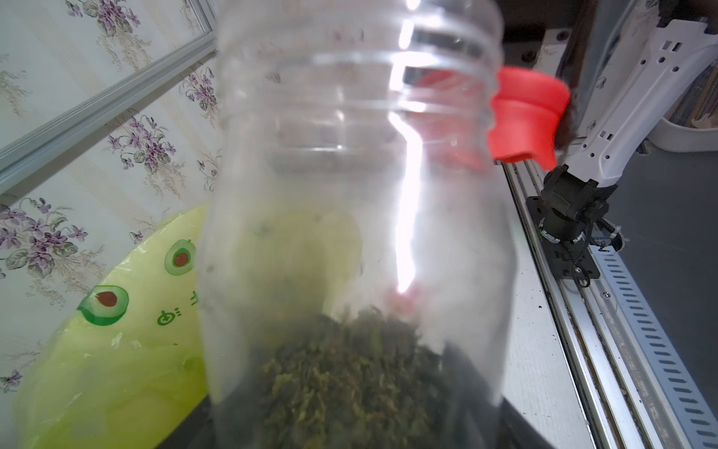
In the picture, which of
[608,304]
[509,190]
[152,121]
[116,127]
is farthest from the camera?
[509,190]

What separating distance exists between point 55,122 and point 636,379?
934 mm

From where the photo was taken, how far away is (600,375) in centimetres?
37.2

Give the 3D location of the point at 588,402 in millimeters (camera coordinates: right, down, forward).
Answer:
(336, 242, 360)

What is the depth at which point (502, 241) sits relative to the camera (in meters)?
0.501

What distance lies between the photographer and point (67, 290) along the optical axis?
39.6 centimetres

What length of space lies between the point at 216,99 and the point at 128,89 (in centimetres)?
25.0

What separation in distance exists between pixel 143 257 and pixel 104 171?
28.3 cm

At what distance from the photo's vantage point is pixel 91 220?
428 millimetres

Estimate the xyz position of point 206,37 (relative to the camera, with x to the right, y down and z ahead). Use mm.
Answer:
(-364, -425, 621)

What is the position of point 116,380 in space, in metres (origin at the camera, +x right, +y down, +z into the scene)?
(-0.213, 0.133, 0.225)

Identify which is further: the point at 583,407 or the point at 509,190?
the point at 509,190

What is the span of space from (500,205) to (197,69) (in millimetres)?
785

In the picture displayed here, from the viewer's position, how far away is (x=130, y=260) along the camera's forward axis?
0.281m

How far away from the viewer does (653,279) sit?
0.436 m

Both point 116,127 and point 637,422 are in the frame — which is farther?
point 116,127

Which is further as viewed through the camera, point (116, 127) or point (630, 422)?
point (116, 127)

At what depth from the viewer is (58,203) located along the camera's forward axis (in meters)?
0.389

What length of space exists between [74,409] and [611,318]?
673 mm

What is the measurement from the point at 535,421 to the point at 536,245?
29.6cm

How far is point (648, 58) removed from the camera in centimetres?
29.6

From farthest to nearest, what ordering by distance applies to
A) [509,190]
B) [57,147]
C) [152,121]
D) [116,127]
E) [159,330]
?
1. [509,190]
2. [152,121]
3. [116,127]
4. [57,147]
5. [159,330]

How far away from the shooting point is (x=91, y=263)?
42.5cm
